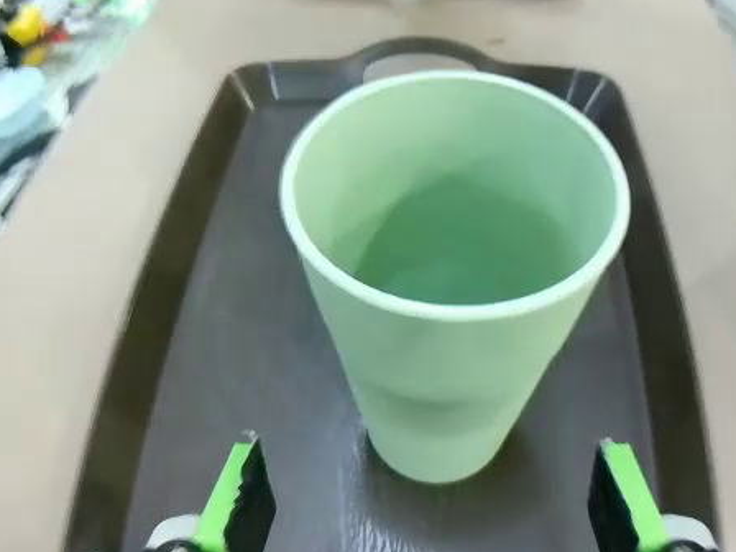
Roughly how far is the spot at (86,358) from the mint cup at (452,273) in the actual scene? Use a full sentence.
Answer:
The 3D distance between the spot at (86,358) and the mint cup at (452,273) comes to 21.9 cm.
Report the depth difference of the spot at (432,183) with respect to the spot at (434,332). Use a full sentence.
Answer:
The difference in camera distance, the spot at (432,183) minus the spot at (434,332), is 7.3 cm.
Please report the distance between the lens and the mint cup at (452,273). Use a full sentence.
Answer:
The mint cup at (452,273) has a depth from the camera of 23.3 cm.
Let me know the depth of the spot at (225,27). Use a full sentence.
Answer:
Seen from the camera, the spot at (225,27) lies at a depth of 51.7 cm.
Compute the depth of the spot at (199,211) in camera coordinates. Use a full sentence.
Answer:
The camera's distance to the spot at (199,211) comes out to 35.7 cm.
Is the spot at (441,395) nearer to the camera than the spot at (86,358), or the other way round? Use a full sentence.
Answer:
For the spot at (86,358) versus the spot at (441,395), closer to the camera is the spot at (441,395).
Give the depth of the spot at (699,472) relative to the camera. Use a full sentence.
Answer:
The camera is separated from the spot at (699,472) by 22.6 cm.
